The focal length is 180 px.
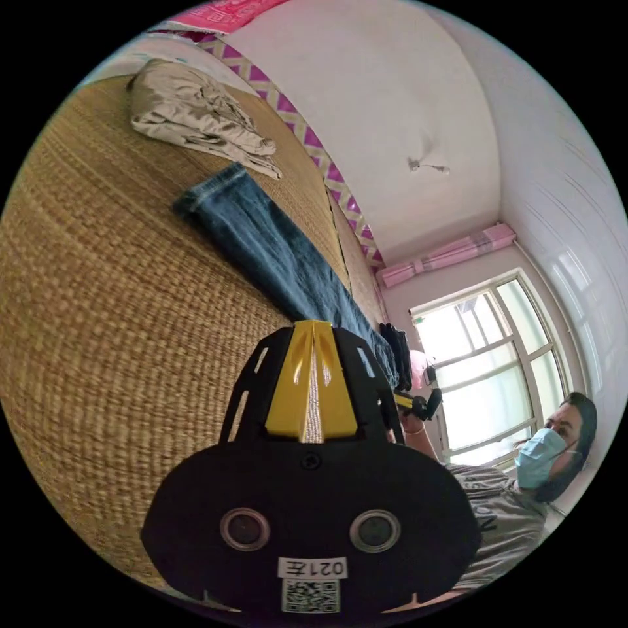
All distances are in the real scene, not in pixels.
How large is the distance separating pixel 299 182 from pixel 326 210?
1.573 feet

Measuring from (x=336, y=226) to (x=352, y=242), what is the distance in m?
0.703

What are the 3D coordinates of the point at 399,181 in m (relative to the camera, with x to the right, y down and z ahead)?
(1.319, -2.206, 2.259)

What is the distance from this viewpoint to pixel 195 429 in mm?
175

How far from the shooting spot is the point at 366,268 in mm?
2606

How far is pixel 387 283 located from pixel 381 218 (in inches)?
51.02

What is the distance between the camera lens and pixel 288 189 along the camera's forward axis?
0.711 metres

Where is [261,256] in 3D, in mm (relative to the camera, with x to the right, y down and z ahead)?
(-110, -128, 351)

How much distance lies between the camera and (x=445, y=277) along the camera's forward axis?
3.059m

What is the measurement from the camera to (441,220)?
2766mm

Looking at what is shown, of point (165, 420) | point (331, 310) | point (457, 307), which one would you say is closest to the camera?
point (165, 420)

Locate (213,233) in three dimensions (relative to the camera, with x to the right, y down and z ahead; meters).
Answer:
(-0.183, -0.154, 0.277)

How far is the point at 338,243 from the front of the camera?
1270mm

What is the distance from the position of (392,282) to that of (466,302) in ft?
5.229

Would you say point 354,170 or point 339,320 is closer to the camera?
point 339,320

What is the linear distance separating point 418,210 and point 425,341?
240.2 cm

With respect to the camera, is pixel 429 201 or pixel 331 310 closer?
pixel 331 310

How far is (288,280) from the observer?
0.427m

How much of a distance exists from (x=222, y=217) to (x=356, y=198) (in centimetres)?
302.5

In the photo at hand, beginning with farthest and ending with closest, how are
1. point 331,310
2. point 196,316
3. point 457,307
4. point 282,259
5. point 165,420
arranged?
point 457,307, point 331,310, point 282,259, point 196,316, point 165,420

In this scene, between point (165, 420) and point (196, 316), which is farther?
point (196, 316)

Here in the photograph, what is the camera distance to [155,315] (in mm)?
178

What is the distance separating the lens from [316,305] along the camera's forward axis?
534 millimetres
